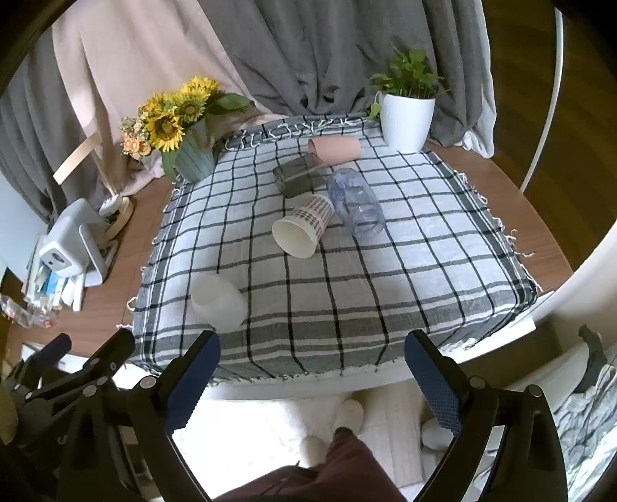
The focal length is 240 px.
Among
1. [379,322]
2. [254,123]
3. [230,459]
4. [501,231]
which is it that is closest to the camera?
[379,322]

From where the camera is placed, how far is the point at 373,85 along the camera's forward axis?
1.301 feet

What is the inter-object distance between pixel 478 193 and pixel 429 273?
0.270m

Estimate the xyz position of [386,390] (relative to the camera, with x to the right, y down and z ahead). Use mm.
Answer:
(324, 545, 895)

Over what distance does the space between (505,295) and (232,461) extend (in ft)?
3.851

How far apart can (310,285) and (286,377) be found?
0.177 metres

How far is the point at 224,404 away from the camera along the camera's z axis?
92.1 cm

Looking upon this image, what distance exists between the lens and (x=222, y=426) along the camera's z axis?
859 mm

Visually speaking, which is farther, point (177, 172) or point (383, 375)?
point (177, 172)

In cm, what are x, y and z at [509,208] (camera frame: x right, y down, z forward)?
(43.7, -12.6, 37.9)

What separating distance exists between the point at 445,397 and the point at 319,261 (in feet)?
0.996

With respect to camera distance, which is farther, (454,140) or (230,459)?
(230,459)

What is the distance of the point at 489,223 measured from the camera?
1.176 ft

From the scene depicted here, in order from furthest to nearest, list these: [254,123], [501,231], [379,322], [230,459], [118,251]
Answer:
[230,459], [254,123], [118,251], [501,231], [379,322]

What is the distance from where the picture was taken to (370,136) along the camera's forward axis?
1.883ft

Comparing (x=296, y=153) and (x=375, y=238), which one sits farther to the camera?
(x=296, y=153)

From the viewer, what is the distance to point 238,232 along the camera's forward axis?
0.426m

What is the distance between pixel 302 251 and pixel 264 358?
165 millimetres

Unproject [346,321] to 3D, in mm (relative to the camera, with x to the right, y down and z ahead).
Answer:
(45, 73, 304)

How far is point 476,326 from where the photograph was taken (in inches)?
11.45

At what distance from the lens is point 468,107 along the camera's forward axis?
0.411 metres

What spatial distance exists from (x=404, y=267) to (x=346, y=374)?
0.209m

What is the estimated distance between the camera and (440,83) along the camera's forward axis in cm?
40.8
